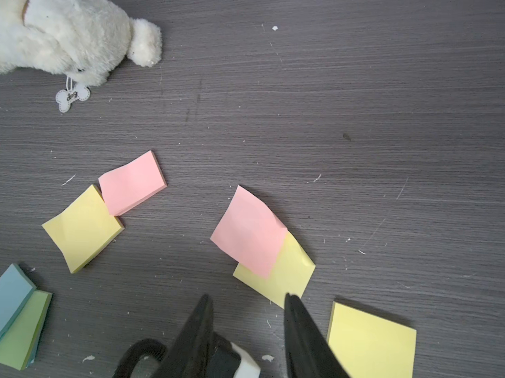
In which direction, leftward or rightward from the camera, would a sideways sweep of the bone tag at (80, 92) bring it into contact with the pink page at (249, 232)?
Answer:
rightward
Which image half, right or left, should the arm drop a lid in so it shares a side with the bone tag at (80, 92)?
Answer:
left
If pixel rows were numbered from the bottom of the photo upward, which of the bone tag at (80, 92) or the pink page would sit on a higher-numbered row?
Answer:
the bone tag
